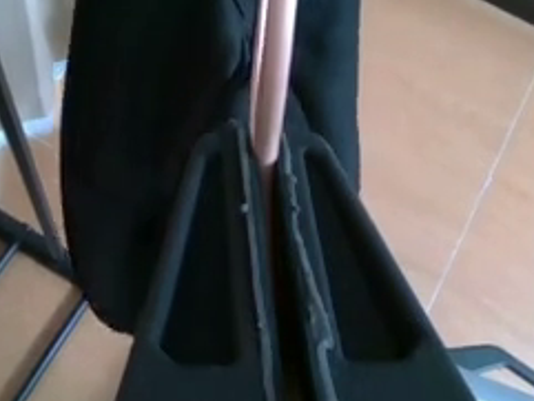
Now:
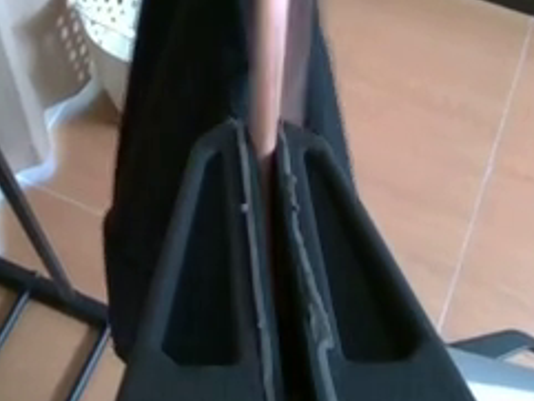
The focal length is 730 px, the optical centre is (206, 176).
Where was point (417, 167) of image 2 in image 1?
[418, 169]
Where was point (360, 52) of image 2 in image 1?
[377, 46]
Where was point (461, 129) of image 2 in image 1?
[467, 138]
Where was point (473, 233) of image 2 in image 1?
[464, 243]
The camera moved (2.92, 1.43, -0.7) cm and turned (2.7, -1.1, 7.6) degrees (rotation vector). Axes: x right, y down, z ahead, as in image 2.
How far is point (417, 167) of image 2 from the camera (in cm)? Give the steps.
In image 1: (418, 169)
Lens distortion: small
Without the rotation = (418, 169) rotated by (-2.7, 1.1, -7.6) degrees = (433, 174)
Disparity in x = 433 - 417 = 16 px
Pixels from centre = 433 - 206 = 227 px
Depth = (focal length * move right - pixels from centre * move ahead) / disparity = (730 * 2.92 - 227 * (-0.7)) / 16 = (2131.6 - (-158.9)) / 16 = 2290.5 / 16 = 143.2 cm
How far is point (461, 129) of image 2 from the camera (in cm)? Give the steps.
In image 1: (467, 138)
Lens distortion: small
Without the rotation = (467, 138) rotated by (-2.7, 1.1, -7.6) degrees = (477, 137)
Disparity in x = 477 - 461 = 16 px
Pixels from centre = 477 - 206 = 271 px
Depth = (focal length * move right - pixels from centre * move ahead) / disparity = (730 * 2.92 - 271 * (-0.7)) / 16 = (2131.6 - (-189.7)) / 16 = 2321.3 / 16 = 145.1 cm
